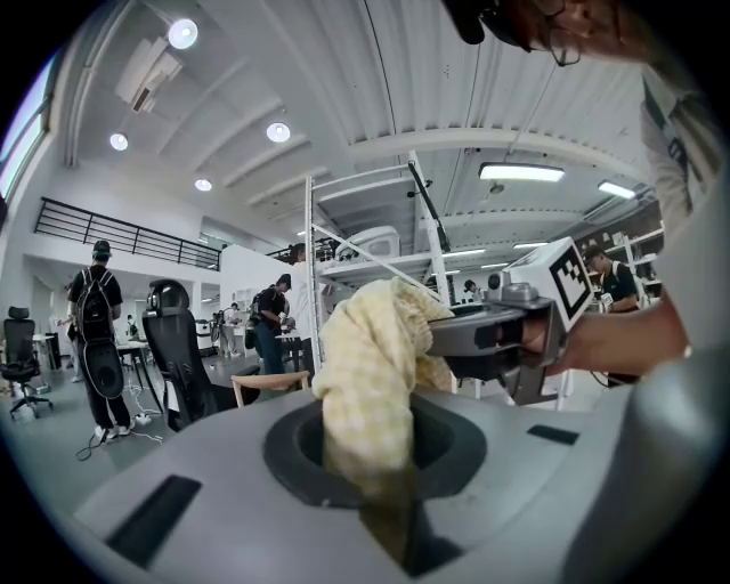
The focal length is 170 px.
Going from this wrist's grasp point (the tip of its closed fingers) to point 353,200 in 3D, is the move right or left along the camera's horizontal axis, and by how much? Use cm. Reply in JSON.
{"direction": "left", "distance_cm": 8.8}

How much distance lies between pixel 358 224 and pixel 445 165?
1.63 m

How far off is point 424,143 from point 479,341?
1935 mm

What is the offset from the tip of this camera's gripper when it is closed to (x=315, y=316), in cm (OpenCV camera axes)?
(-24.6, 6.2, 66.2)

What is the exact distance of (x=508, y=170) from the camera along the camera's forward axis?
4.371 ft

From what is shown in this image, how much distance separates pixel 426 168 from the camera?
1856 millimetres

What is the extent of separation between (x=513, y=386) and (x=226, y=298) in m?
6.65

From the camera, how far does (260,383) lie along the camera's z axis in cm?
61.6

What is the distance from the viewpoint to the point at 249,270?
15.310 ft

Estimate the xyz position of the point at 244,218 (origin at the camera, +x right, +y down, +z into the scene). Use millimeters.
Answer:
(-5288, -3170, 6212)

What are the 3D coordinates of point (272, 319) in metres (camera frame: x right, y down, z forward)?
(-1.199, 0.360, 2.002)

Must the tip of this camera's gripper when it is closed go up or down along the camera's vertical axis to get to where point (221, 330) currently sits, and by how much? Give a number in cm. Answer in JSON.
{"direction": "down", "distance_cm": 102.2}

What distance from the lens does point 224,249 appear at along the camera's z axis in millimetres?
5251

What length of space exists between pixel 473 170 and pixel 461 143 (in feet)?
2.55

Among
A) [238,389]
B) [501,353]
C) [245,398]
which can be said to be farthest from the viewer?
[245,398]

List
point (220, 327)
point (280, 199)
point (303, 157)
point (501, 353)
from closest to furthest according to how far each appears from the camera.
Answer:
point (501, 353)
point (220, 327)
point (303, 157)
point (280, 199)

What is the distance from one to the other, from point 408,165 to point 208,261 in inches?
285.58

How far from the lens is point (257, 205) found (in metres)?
6.35

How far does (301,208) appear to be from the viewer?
6.76 meters

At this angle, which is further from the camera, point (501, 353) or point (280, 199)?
point (280, 199)

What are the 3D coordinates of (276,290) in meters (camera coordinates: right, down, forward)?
(-1.185, -0.016, 2.110)

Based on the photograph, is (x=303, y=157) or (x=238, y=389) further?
(x=303, y=157)

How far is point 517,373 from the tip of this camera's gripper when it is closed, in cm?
14.2

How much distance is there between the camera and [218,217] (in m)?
5.03

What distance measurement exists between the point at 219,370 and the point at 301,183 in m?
6.27

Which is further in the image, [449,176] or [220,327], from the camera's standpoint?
[220,327]

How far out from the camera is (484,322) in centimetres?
12.4
